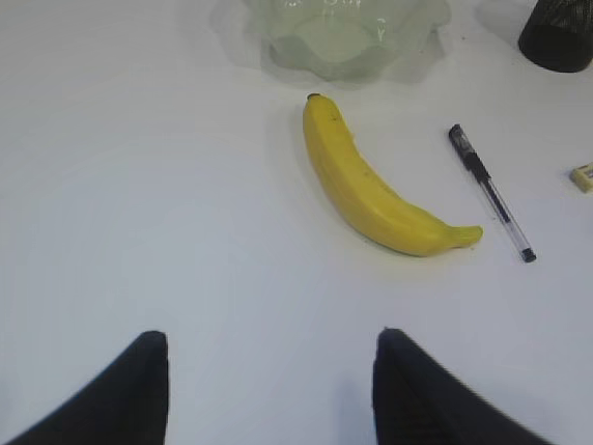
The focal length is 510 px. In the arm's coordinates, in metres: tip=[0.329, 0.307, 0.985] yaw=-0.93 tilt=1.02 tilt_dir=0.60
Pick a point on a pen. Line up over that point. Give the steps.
Pen: pixel (470, 158)
Going straight down, the gripper lands: below the picture
Offset right in the picture ≈ 0.198 m
Offset up in the picture ≈ 0.285 m
Picture right, in the arm's axes = (cos(yaw), sin(yaw)) = (cos(-0.93), sin(-0.93)) = (0.598, -0.802)
Picture up, in the arm's axes = (-sin(yaw), cos(yaw)) = (0.802, 0.598)
Move = offset right × picture right + offset up × picture up = 0.198 × (0.598, -0.802) + 0.285 × (0.802, 0.598) = (0.347, 0.012) m
Target = tip + move = (0.329, 0.307) + (0.347, 0.012) = (0.676, 0.319) m
Length of the move = √(0.347² + 0.012²) = 0.347 m
Lined up before the move (within 0.02 m)? 0.347 ≥ 0.02, so no
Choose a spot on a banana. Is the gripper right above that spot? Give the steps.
Banana: pixel (402, 227)
Going straight down, the gripper lands: below the picture
Offset right in the picture ≈ 0.113 m
Offset up in the picture ≈ 0.182 m
Picture right, in the arm's axes = (cos(yaw), sin(yaw)) = (cos(-0.93), sin(-0.93)) = (0.598, -0.802)
Picture up, in the arm's axes = (-sin(yaw), cos(yaw)) = (0.802, 0.598)
Move = offset right × picture right + offset up × picture up = 0.113 × (0.598, -0.802) + 0.182 × (0.802, 0.598) = (0.214, 0.018) m
Target = tip + move = (0.329, 0.307) + (0.214, 0.018) = (0.543, 0.325) m
Length of the move = √(0.214² + 0.018²) = 0.215 m
Lined up (within 0.02 m)? 0.215 ≥ 0.02, so no
